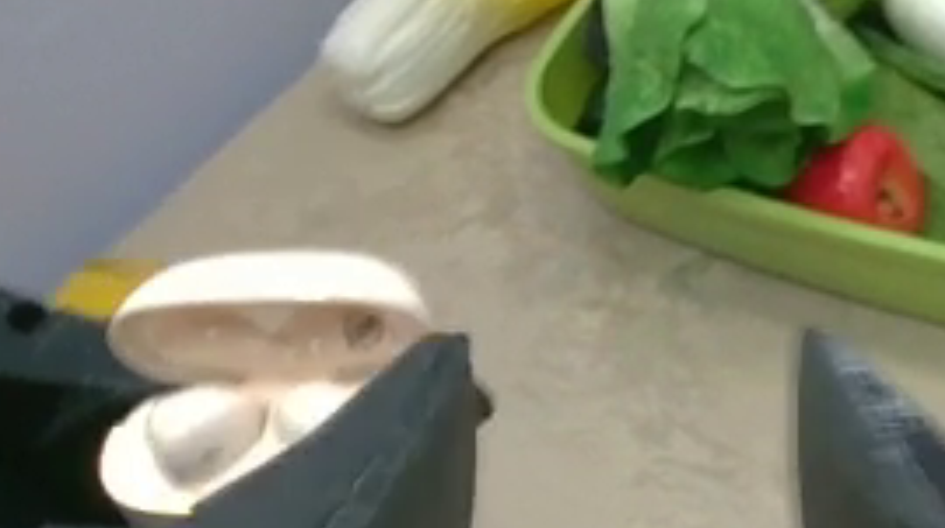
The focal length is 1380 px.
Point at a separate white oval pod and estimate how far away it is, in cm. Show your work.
Position in the image: (271, 340)
Edges: (105, 439), (375, 259)
Size in the image = √((375 - 105)² + (439 - 259)²) = 324 px
Actual size ≈ 5.5 cm
Distance = focal length × actual size / size in the image = 1380 × 5.5 / 324 = 23.4 cm
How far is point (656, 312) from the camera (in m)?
0.713
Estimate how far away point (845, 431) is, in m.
0.112
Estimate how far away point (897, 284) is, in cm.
64.7
